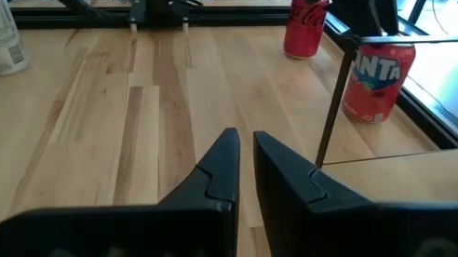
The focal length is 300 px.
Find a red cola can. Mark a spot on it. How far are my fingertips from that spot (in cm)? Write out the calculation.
Where the fingertips would meet: at (253, 141), depth ≈ 10.9 cm
Red cola can: at (306, 13), depth ≈ 51.9 cm
Forward = object depth − fingertip depth = 51.9 − 10.9 = 41.0 cm
Right of the fingertips ≈ 13.1 cm
Down from the fingertips ≈ -15.1 cm
Straight-line distance = √(forward² + right² + down²) = √(41.0² + 13.1² + (-15.1)²) = 45.6 cm
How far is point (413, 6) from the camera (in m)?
3.259
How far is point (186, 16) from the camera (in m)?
0.647
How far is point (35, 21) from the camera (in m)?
0.609
